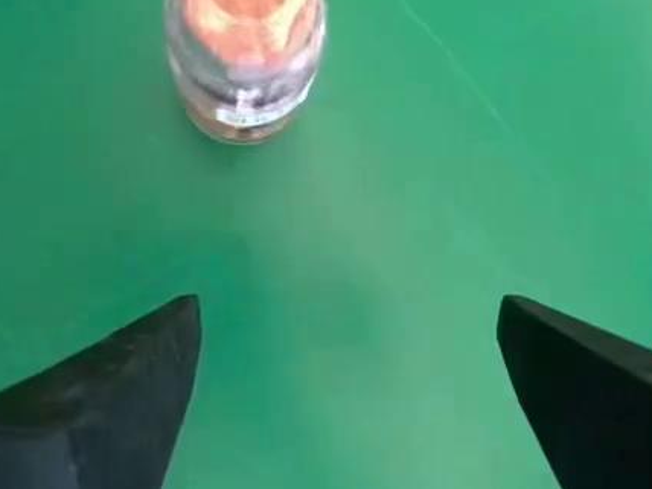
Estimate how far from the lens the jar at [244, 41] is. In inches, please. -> approx. 4.2 inches
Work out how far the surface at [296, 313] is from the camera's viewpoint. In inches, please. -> approx. 6.7 inches
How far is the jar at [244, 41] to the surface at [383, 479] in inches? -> approx. 5.8 inches
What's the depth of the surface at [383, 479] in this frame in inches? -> approx. 6.8 inches
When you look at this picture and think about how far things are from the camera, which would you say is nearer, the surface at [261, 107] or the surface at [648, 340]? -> the surface at [261, 107]
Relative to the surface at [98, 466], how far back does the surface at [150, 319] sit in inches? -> approx. 1.0 inches
